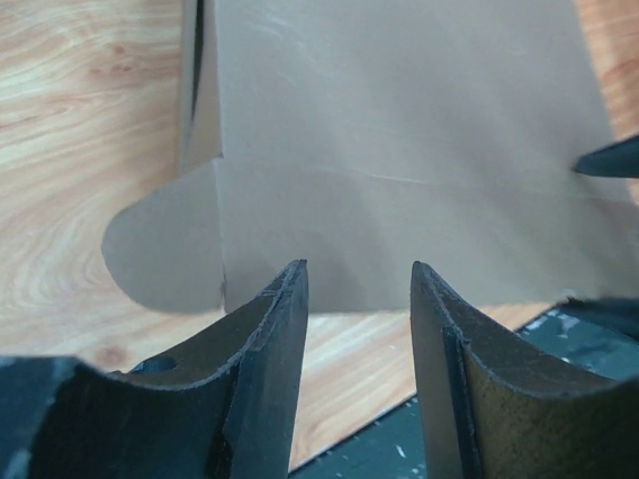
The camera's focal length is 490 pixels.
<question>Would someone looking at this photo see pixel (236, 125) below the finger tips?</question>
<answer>No.</answer>
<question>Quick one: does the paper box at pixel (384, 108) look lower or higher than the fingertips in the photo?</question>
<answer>Higher.</answer>
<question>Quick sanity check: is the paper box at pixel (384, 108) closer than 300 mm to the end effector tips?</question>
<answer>Yes.</answer>
